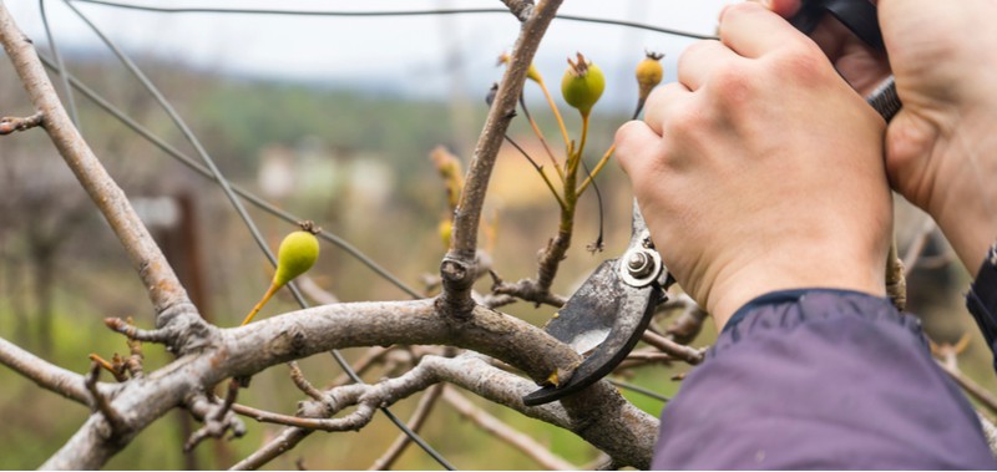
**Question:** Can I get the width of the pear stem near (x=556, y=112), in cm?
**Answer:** About 0.2 cm

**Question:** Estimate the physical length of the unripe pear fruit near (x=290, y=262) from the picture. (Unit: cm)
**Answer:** About 4.2 cm

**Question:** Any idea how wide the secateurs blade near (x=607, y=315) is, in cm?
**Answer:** About 2.7 cm

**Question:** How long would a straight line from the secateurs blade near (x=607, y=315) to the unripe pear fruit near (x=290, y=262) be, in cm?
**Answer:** About 11.4 cm

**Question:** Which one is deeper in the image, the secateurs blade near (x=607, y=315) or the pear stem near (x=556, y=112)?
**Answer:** The pear stem

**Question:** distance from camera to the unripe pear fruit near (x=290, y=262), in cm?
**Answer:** About 46.8 cm

